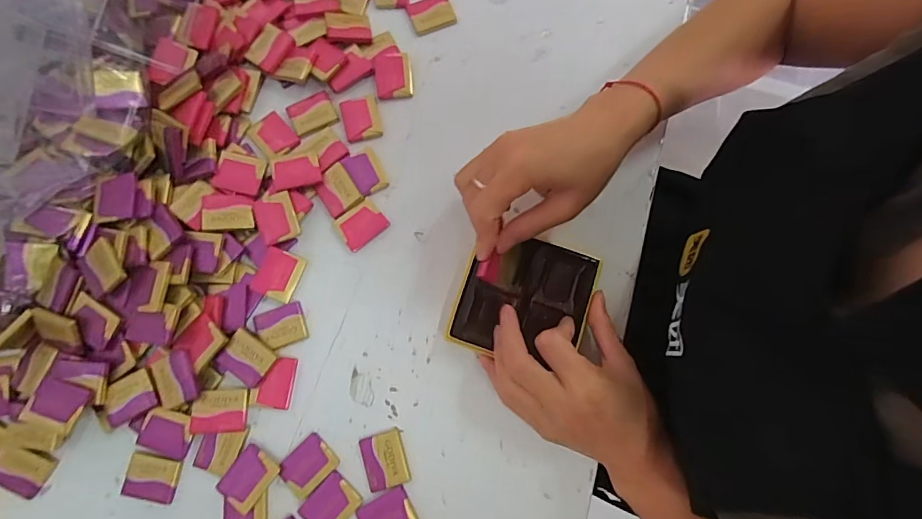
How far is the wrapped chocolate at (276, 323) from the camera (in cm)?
36.5
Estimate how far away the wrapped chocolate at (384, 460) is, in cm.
34.6
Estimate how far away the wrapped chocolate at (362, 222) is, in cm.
38.2
